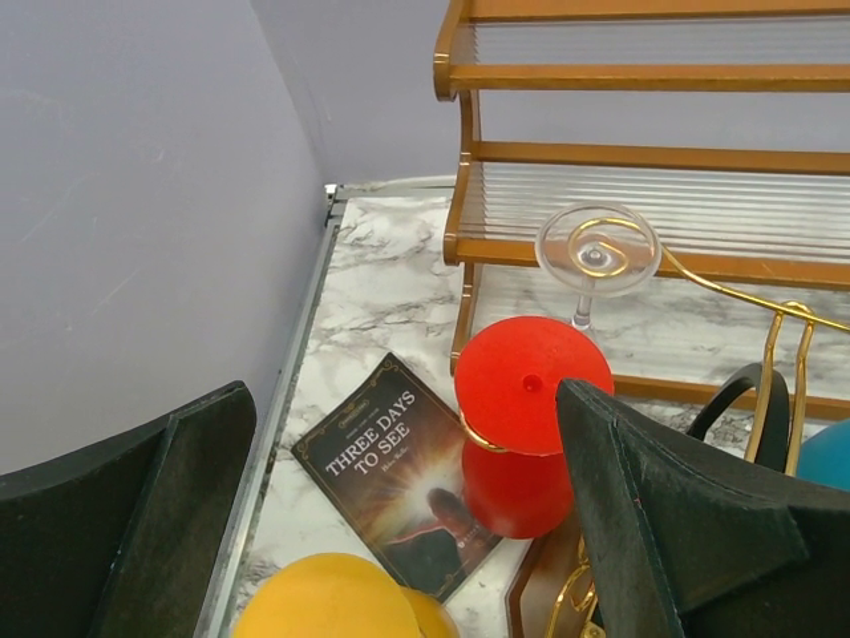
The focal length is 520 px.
<question>How far in front of the tool tip does the rack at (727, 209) sit along the tool axis, ignoring sideways offset?</question>
<answer>28.3 centimetres</answer>
<question>How far in front of the tool tip does the dark book sit along the tool axis, ignoring sideways offset?</question>
<answer>14.6 centimetres</answer>
<question>For alignment with the dark book, is a left correction of the hand required? Yes or no?</question>
<answer>Yes</answer>
<question>I'm aiming for the rack: left or right from here?</question>
<answer>Right</answer>
